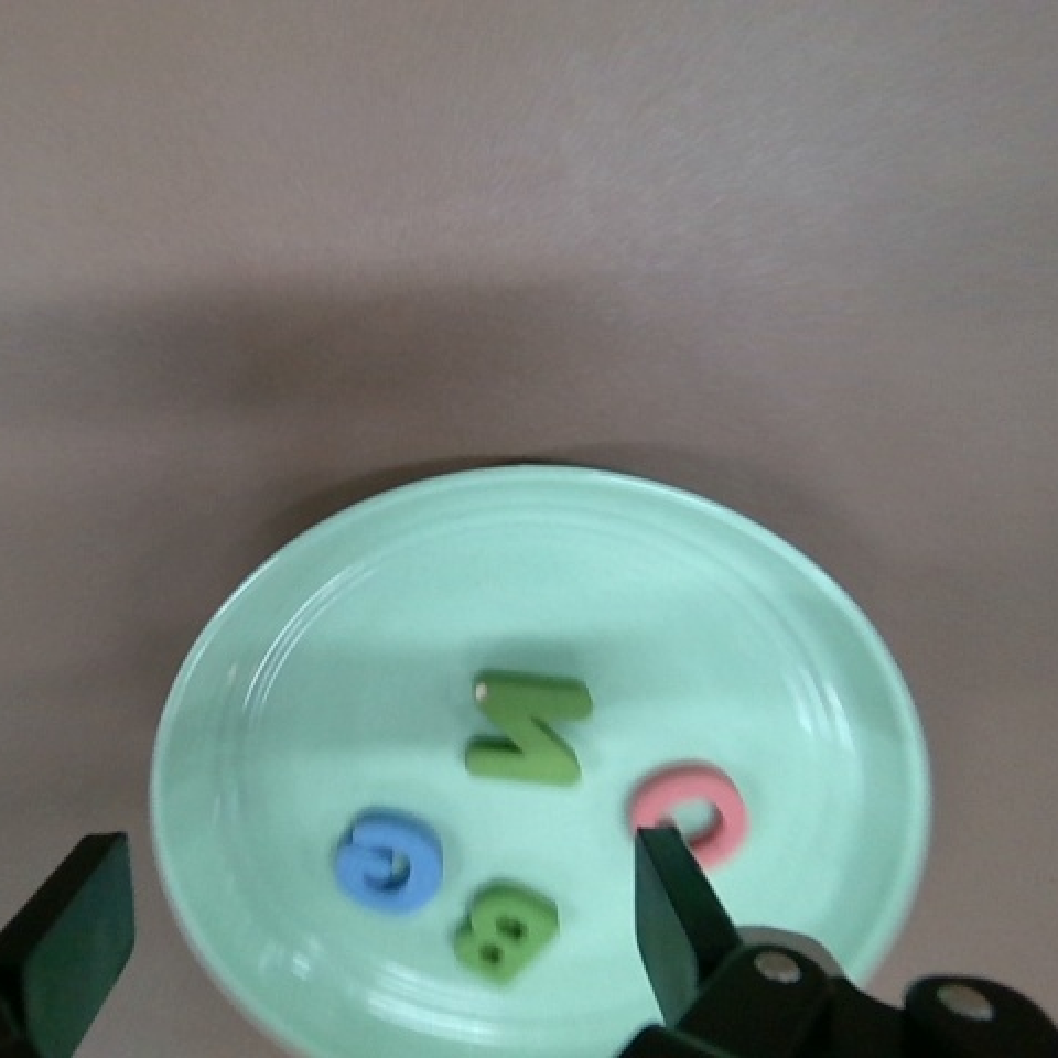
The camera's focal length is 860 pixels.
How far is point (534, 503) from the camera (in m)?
0.210
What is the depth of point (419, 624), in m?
0.229
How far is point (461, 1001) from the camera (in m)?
0.262
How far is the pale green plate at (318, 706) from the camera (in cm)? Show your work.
Real span ≈ 19.2 cm
Edge pixels: (155, 762), (924, 762)
Span in the image = 924 - 155 = 769 px
Distance = focal length × real span / span in the image = 860 × 19.2 / 769 = 21.5 cm
